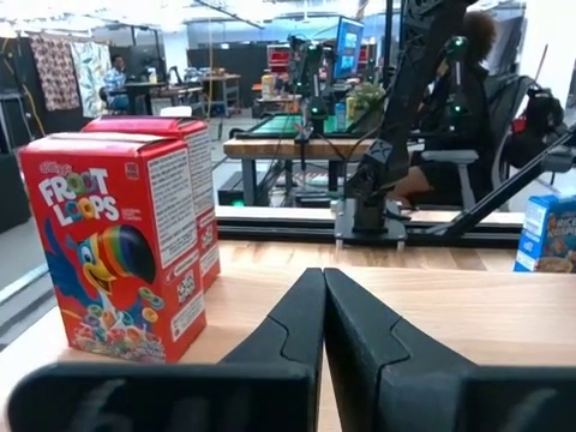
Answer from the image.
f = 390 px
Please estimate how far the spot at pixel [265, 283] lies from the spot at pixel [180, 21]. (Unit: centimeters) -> 568.5
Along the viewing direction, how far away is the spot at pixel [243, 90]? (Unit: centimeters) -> 540.1
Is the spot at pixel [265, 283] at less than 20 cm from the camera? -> No
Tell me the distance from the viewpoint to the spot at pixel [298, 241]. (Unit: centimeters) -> 72.6
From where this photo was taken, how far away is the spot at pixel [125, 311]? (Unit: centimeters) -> 20.6
